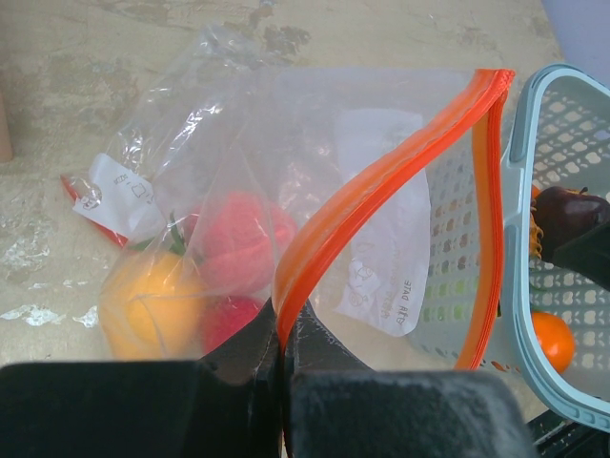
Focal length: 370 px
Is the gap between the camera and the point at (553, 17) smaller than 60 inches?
yes
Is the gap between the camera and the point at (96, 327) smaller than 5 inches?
no
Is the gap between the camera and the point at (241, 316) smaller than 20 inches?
yes
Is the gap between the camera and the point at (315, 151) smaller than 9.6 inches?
no
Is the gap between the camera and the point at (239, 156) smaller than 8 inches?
no
